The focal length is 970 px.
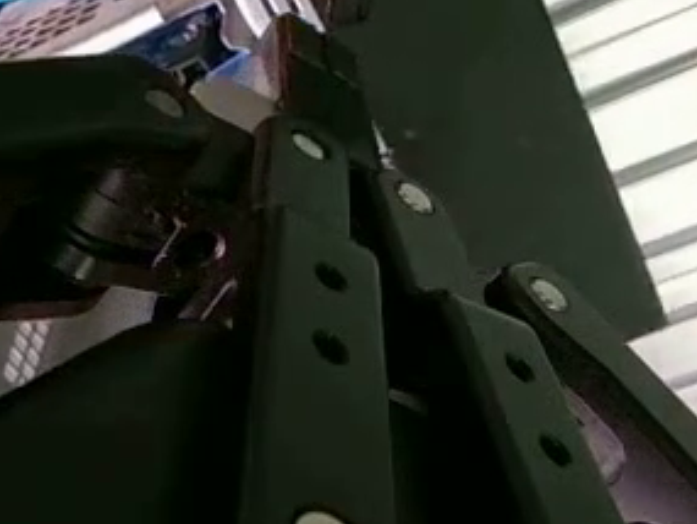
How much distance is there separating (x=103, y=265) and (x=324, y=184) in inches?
1.08

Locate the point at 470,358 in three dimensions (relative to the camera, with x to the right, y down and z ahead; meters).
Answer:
(0.011, 0.009, 0.096)

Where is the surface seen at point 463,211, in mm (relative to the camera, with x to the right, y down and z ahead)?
(23, -10, 199)

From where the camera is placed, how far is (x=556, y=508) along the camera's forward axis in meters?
0.082

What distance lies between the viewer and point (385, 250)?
0.119 metres

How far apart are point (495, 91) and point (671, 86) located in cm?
22.9

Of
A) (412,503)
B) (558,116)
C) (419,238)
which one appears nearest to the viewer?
(412,503)

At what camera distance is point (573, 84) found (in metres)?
0.184

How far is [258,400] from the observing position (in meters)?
0.075

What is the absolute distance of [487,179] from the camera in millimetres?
195

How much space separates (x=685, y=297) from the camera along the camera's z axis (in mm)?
449

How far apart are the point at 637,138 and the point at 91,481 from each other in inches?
14.20

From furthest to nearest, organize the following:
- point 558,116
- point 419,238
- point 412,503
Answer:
1. point 558,116
2. point 419,238
3. point 412,503

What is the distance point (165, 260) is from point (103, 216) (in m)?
0.010

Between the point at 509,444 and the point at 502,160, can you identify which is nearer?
the point at 509,444

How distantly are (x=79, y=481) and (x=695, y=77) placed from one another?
14.22 inches

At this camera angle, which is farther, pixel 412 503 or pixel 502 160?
pixel 502 160

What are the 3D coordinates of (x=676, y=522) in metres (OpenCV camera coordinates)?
(0.034, 0.027, 0.109)

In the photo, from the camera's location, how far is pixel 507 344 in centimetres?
10.1

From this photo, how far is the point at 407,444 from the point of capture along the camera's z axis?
0.092m

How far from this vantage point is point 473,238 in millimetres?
203

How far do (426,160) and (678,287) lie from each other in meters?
0.286

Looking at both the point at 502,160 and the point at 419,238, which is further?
the point at 502,160
